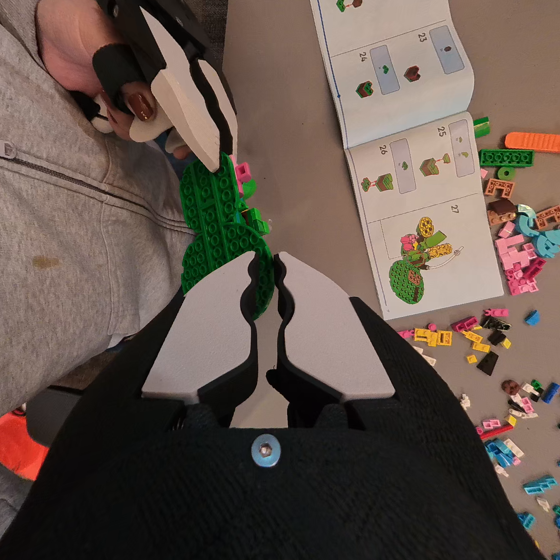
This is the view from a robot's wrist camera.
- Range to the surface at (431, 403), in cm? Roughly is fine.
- 6 cm
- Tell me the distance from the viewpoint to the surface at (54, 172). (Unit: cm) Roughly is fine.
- 18 cm
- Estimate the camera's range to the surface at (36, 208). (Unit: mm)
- 179 mm
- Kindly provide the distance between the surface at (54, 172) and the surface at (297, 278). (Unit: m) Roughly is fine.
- 0.21 m
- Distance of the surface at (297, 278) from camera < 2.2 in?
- No
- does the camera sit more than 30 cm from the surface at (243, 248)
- No
